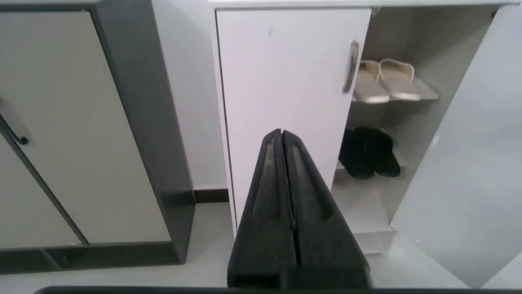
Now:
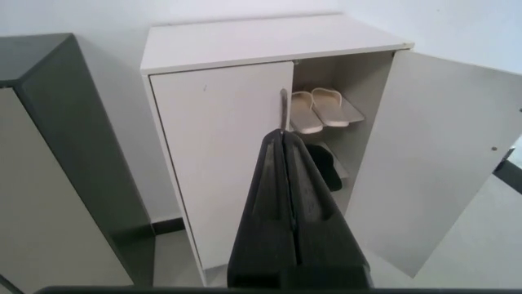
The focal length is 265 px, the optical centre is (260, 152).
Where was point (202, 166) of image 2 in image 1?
[256, 122]
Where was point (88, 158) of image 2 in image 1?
[145, 105]
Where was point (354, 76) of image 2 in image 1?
[432, 49]
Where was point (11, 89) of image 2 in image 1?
[88, 13]
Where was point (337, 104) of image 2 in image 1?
[407, 79]
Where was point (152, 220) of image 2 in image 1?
[194, 187]
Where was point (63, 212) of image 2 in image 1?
[117, 152]
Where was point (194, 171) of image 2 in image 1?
[246, 128]
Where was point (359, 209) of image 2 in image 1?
[417, 202]
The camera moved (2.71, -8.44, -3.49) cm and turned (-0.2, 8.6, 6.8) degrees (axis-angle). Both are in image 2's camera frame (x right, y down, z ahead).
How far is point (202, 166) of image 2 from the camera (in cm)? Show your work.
In image 1: (256, 122)
Lens distortion: small
Without the rotation = (256, 122) rotated by (0.2, -8.6, -6.8) degrees = (212, 124)
Shift in y = 124 - 166 = -42 px
Pixels from centre = 124 - 152 = -28 px
Depth = (focal length * move down - pixels from centre * move ahead) / shift = (265 * (-8.44) - (-28) * (-3.49)) / (-42) = (-2236.6 - 97.72) / (-42) = -2334.32 / (-42) = 55.6 cm
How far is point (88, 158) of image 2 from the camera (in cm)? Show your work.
In image 1: (145, 105)
Lens distortion: small
Without the rotation = (145, 105) rotated by (0.2, -8.6, -6.8) degrees = (89, 118)
Shift in y = 118 - 158 = -40 px
Pixels from centre = 118 - 152 = -34 px
Depth = (focal length * move down - pixels from centre * move ahead) / shift = (265 * (-8.44) - (-34) * (-3.49)) / (-40) = (-2236.6 - 118.66) / (-40) = -2355.26 / (-40) = 58.9 cm
